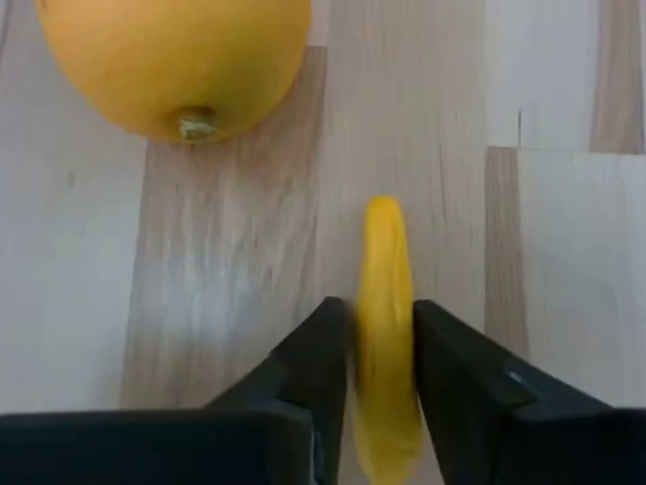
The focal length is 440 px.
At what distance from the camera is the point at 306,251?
10.6 cm

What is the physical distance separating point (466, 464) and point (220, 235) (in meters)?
0.072

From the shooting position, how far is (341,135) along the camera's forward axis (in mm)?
109

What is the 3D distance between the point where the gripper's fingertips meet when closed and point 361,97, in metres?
0.057

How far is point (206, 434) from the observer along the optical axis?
0.036 meters

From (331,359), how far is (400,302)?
25 millimetres

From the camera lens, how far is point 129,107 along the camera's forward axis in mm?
83

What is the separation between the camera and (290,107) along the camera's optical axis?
0.362 ft

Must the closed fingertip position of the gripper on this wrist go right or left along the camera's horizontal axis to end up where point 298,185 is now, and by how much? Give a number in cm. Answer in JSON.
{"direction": "left", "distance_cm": 2.0}

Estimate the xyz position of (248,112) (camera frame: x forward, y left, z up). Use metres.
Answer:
(0.093, 0.016, 0.027)

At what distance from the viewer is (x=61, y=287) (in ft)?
0.350

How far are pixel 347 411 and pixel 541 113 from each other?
88 mm

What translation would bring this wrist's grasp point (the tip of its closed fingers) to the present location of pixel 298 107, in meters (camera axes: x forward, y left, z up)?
(0.001, 0.020, 0.054)

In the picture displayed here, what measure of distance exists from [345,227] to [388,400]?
41 millimetres

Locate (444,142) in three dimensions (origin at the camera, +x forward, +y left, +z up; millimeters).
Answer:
(108, -31, 25)

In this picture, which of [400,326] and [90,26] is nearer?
[90,26]

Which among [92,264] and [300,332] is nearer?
[300,332]

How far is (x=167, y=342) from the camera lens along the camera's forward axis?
104 millimetres

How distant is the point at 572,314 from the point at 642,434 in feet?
0.248

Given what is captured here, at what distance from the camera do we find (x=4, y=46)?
11.5 cm

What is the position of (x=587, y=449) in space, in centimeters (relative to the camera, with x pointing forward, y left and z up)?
(4.1, -2.6, -2.0)

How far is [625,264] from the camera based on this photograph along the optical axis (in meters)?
0.103

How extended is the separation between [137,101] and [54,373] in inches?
2.68

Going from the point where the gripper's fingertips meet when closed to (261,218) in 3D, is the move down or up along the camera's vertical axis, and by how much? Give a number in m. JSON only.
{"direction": "up", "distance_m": 0.026}
